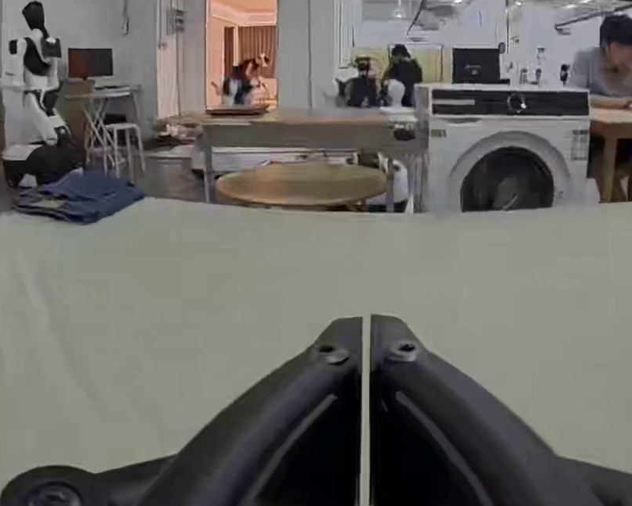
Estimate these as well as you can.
* **the surface at column 390, row 87 z distance from camera:** 2.7 m
* **camera depth of the surface at column 80, row 89:** 4.3 m
* **the surface at column 80, row 89 / the surface at column 26, row 73 distance:** 1.4 m
* **depth reading for the surface at column 312, row 5:** 5.5 m
* **the surface at column 26, row 73 depth from viewpoint:** 2.9 m
* **viewer distance to the surface at column 125, row 209:** 1.0 m
